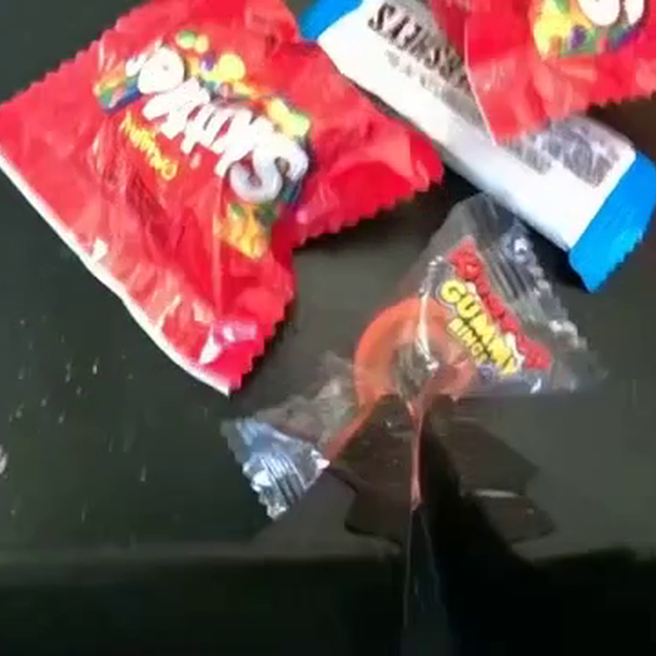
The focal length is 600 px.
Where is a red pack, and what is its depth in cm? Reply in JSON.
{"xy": [195, 148], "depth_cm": 11.2}
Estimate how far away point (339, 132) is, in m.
0.11
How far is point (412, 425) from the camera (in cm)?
9.0
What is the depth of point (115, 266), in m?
0.12
